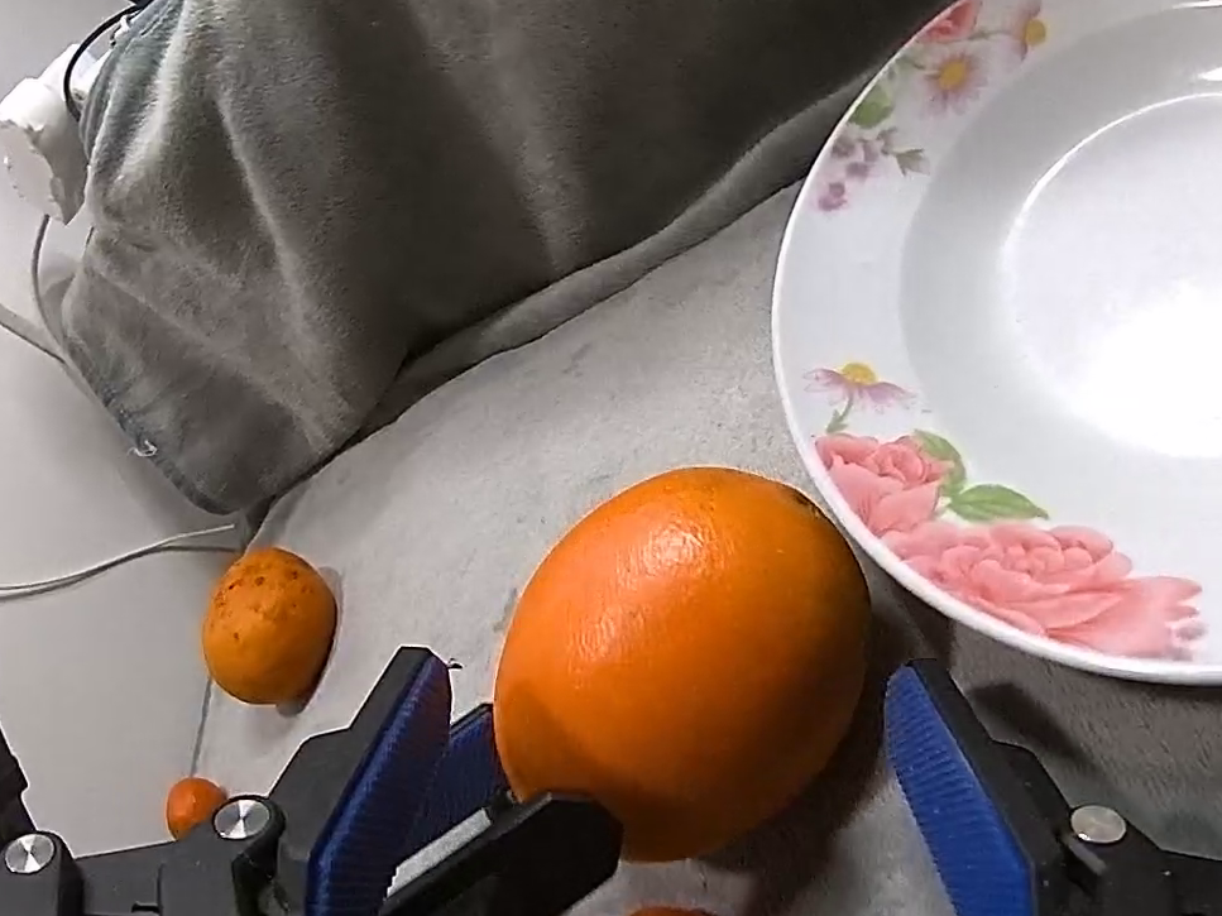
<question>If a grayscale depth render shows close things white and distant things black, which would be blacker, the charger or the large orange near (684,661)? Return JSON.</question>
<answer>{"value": "the charger"}</answer>
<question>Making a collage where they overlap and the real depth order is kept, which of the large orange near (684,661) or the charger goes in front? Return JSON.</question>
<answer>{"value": "the large orange"}</answer>
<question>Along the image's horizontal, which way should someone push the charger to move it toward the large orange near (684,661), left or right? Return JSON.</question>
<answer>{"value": "right"}</answer>
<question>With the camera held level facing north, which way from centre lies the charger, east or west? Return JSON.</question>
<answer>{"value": "west"}</answer>
